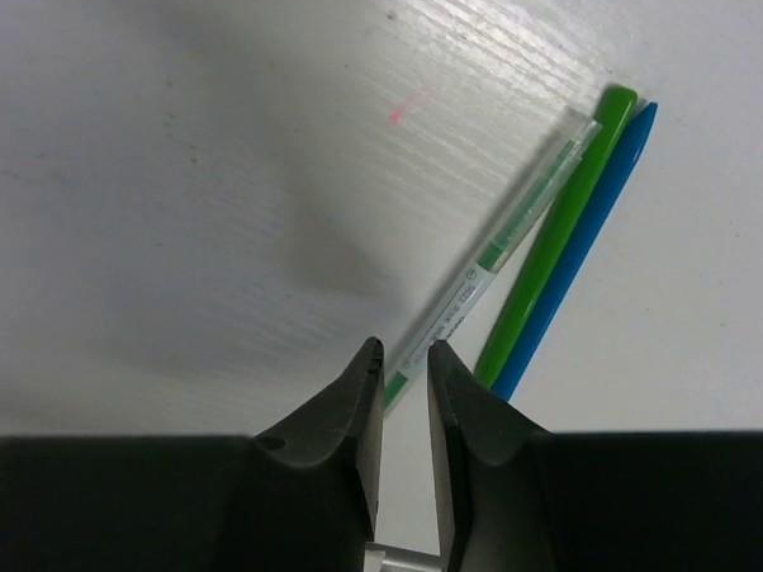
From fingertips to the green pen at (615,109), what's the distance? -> 0.091 m
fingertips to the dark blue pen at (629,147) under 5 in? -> Yes
